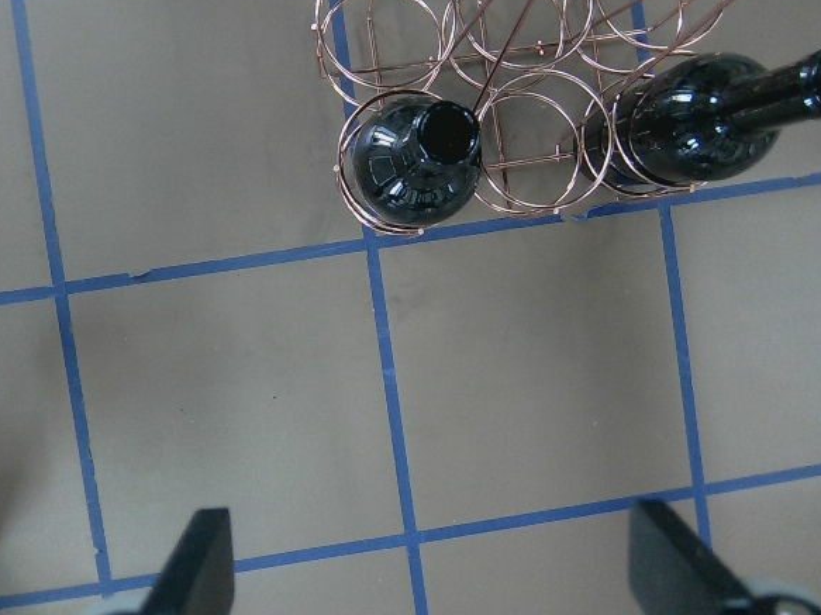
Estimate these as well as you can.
How far must I push the gripper forward so the fingertips line up with the bottle near (x=417, y=149)? 115 millimetres
What's the image-vertical offset of the bottle near (x=417, y=149) from the gripper's line in the wrist camera? 101 millimetres up
